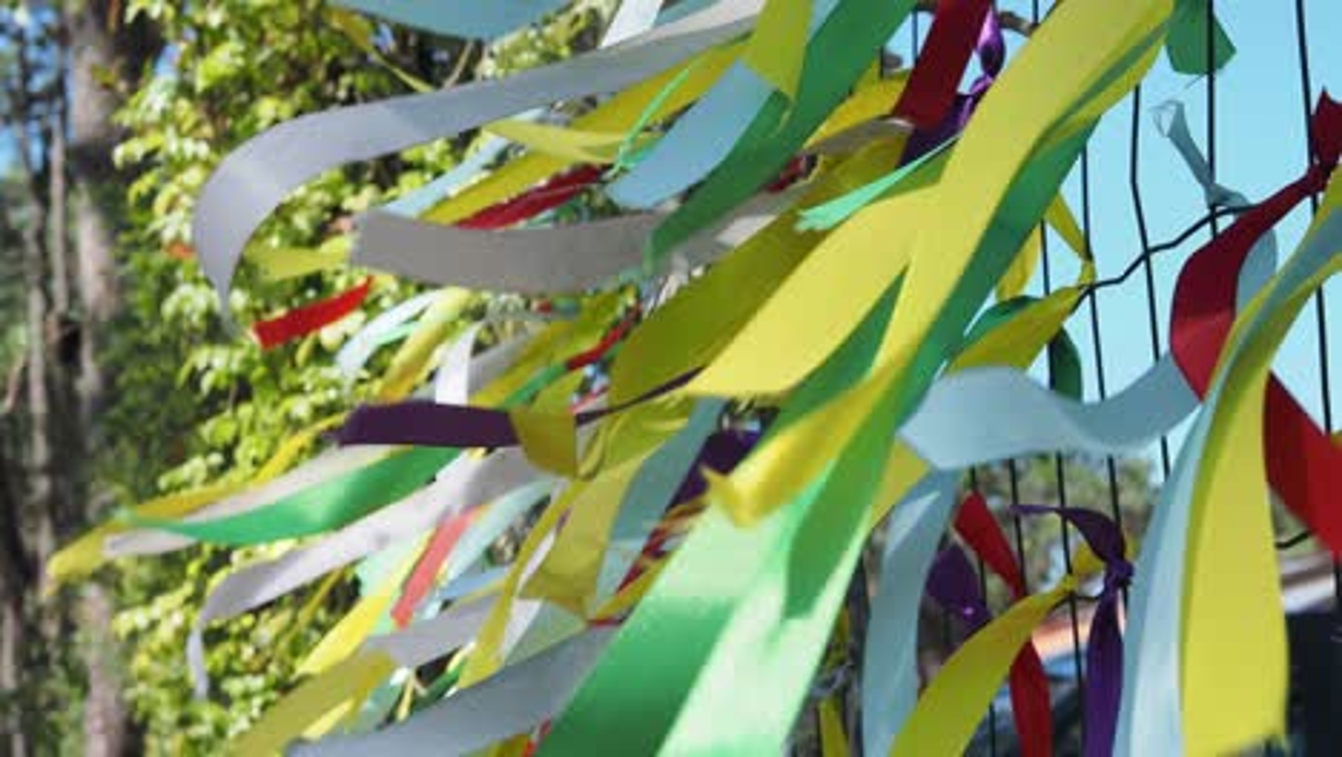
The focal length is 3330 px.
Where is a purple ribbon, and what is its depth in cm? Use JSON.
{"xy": [457, 422], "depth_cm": 158.0}
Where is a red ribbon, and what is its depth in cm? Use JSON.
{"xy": [534, 199], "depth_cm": 205.6}
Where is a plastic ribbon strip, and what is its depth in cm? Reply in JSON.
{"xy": [311, 316], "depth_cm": 233.8}
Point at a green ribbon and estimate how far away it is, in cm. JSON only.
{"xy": [316, 503], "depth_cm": 177.6}
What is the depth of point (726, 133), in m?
1.59
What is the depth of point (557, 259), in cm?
169.8
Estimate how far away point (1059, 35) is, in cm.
150.1
